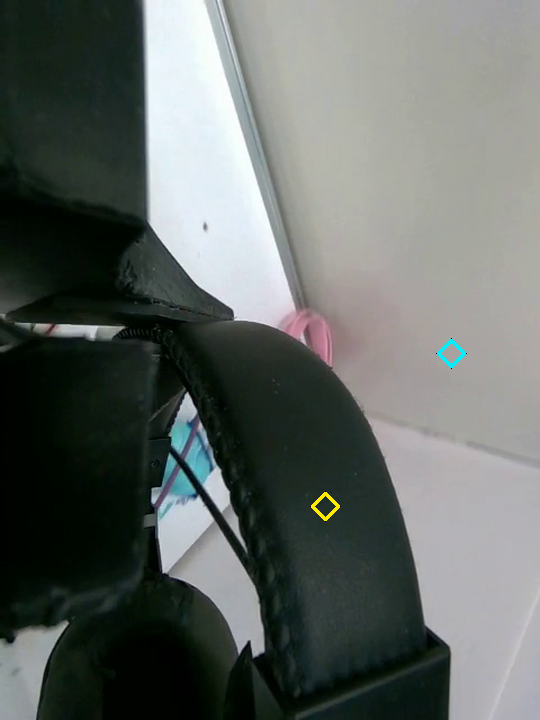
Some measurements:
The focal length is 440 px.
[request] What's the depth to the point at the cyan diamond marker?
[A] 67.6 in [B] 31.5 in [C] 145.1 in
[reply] B
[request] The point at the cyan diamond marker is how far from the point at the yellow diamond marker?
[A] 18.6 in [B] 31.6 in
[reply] B
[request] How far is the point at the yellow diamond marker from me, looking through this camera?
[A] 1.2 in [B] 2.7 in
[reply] B
